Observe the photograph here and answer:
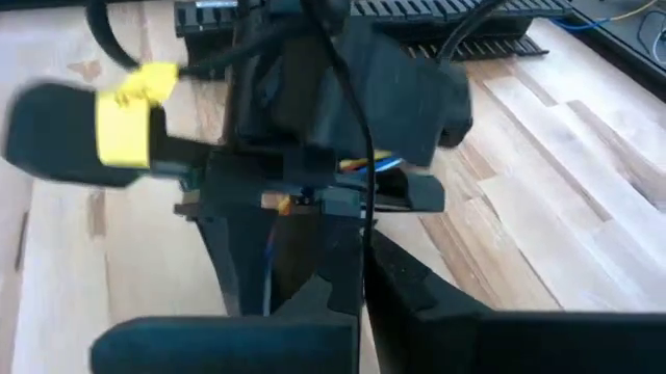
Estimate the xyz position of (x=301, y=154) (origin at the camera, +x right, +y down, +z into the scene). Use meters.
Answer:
(-0.013, -0.014, 0.144)

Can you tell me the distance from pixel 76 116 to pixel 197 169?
0.138 ft

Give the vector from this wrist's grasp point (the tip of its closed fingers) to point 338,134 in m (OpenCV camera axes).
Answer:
(-0.009, -0.036, 0.001)

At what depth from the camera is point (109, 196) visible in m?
0.23

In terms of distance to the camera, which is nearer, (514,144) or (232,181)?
(232,181)

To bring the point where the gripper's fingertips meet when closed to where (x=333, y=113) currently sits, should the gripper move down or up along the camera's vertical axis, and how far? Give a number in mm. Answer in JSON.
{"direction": "up", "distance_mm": 42}

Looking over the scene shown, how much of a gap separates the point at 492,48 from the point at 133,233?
412 mm

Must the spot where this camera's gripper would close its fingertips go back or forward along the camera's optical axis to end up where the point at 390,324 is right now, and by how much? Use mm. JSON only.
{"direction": "back", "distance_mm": 37}

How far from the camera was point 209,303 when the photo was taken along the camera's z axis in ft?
0.65

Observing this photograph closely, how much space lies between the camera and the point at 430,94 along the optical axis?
4.59 inches

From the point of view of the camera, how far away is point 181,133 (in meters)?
0.28

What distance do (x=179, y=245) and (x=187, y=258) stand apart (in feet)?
0.04

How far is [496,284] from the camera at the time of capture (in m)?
0.22

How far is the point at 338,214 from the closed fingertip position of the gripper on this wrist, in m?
0.04

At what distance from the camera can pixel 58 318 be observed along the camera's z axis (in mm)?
186

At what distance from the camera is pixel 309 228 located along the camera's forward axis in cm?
15.3

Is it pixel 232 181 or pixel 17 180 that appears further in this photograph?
pixel 17 180

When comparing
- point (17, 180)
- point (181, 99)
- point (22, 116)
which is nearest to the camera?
point (22, 116)

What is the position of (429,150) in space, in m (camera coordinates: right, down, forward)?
(0.035, -0.014, 0.122)

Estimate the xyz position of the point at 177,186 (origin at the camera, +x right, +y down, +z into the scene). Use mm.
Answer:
(-114, -1, 245)

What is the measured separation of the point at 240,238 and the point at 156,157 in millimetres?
44

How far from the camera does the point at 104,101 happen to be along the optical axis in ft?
0.35

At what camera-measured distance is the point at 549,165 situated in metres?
0.29

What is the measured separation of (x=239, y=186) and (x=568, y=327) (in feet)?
0.40

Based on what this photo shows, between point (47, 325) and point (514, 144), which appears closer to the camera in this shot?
point (47, 325)

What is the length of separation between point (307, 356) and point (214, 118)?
0.28 meters

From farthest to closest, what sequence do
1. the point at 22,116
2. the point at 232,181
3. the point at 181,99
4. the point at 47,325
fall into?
the point at 181,99 → the point at 47,325 → the point at 232,181 → the point at 22,116
